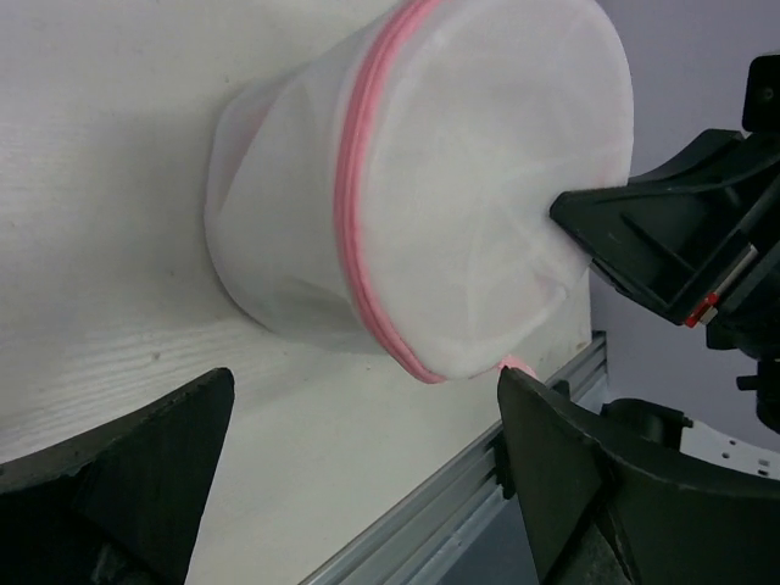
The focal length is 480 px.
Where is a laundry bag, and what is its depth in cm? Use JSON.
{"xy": [385, 179], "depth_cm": 15.6}
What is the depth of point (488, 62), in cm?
16.4
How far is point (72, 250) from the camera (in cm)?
19.7
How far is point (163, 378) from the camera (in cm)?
22.7
